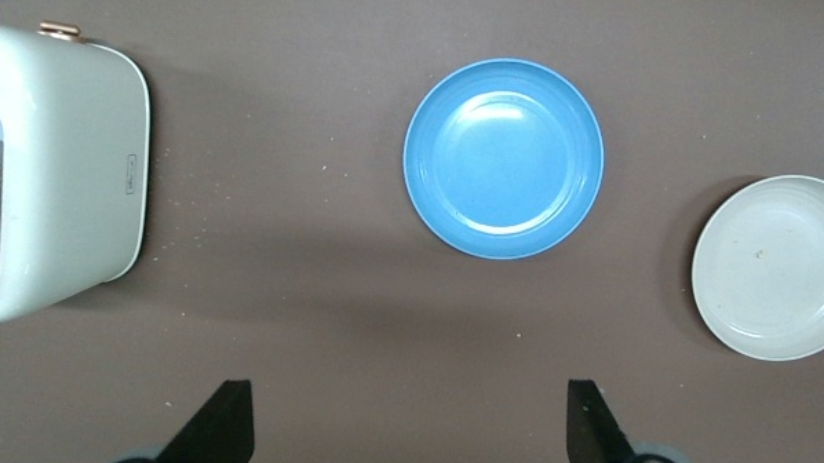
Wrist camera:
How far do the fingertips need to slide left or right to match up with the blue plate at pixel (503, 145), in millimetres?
68 millimetres to the right or so.
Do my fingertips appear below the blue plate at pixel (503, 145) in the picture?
Yes.
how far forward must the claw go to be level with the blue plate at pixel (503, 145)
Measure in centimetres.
About 38.2 centimetres.
